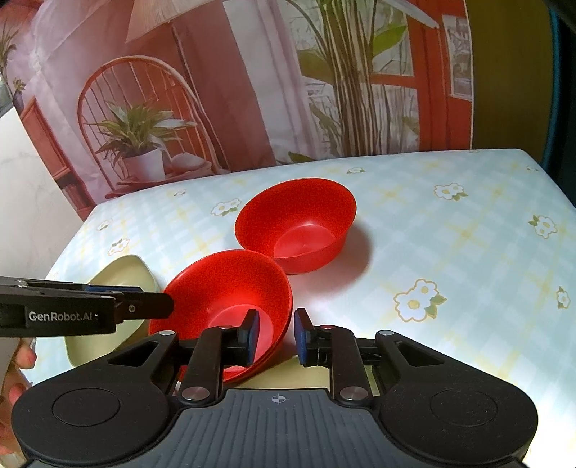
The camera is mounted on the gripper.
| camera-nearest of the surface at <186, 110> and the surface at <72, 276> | the surface at <72, 276> |
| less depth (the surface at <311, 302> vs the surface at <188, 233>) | the surface at <311, 302> |
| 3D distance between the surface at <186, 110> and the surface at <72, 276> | 39.8 cm |
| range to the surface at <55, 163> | 66.8 cm |
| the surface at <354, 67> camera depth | 34.9 cm |
